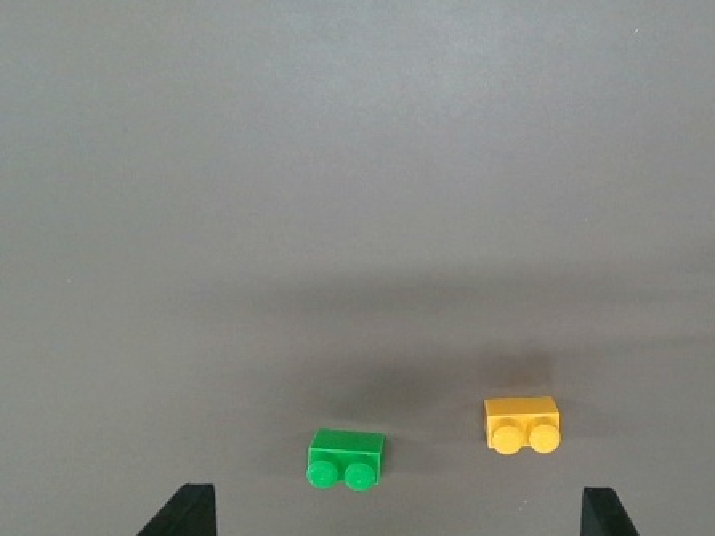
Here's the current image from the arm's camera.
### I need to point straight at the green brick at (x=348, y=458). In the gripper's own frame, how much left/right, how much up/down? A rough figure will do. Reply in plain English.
The alignment correction needed for the green brick at (x=348, y=458) in gripper coordinates is 70 millimeters left and 134 millimeters down.

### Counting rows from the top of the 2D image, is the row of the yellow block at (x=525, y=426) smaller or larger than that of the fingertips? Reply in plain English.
The row number is smaller for the yellow block at (x=525, y=426).

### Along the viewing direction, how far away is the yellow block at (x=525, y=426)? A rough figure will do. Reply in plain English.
The range from the camera to the yellow block at (x=525, y=426) is 532 millimeters.

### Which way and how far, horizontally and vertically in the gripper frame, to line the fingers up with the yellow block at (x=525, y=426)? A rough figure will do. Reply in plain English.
In the gripper's own frame, pointing the fingers straight at the yellow block at (x=525, y=426) calls for a shift of 81 millimeters right and 106 millimeters down.

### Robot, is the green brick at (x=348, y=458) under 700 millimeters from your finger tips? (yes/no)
yes

